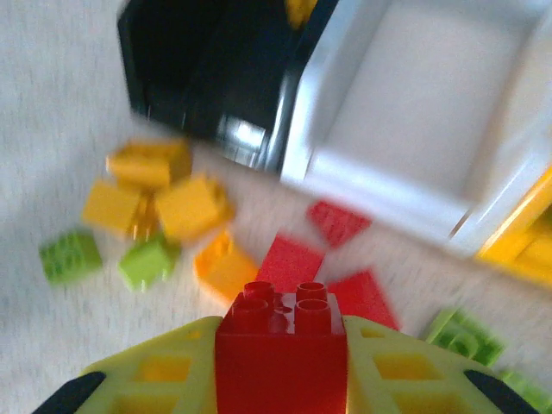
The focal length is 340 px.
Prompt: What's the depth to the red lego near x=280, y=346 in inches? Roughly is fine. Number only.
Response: 3

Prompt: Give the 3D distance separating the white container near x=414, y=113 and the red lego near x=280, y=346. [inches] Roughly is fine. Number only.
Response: 8

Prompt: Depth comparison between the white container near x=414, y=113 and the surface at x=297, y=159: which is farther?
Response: white container near x=414, y=113

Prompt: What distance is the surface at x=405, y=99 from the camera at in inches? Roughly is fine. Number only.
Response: 9

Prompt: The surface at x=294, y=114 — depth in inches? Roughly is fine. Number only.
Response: 7

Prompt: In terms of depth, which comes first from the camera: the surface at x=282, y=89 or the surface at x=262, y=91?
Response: surface at x=282, y=89

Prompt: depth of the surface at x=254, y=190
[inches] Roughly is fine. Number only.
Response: 10

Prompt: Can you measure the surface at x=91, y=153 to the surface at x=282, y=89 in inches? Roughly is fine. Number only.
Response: 7

